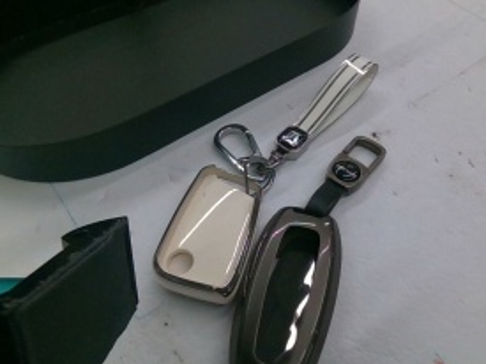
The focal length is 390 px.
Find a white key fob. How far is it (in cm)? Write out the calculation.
Position in the image: (205, 242)
Edges: (172, 221), (247, 246)
Span in pixels = √((247 - 172)² + (246 - 221)²) = 79 px
True span ≈ 3.8 cm
Depth = focal length × true span / span in pixels = 390 × 3.8 / 79 = 18.8 cm
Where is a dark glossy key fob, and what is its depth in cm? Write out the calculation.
Position in the image: (285, 303)
Edges: (242, 293), (329, 320)
Span in pixels = √((329 - 242)² + (320 - 293)²) = 91 px
True span ≈ 3.8 cm
Depth = focal length × true span / span in pixels = 390 × 3.8 / 91 = 16.3 cm
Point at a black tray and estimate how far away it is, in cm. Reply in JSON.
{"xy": [68, 83], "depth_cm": 24.9}
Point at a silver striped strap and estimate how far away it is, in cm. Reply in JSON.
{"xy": [350, 80], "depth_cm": 23.6}
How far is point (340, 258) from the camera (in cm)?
18.0
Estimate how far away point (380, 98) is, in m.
0.26
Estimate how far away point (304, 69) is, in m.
0.26
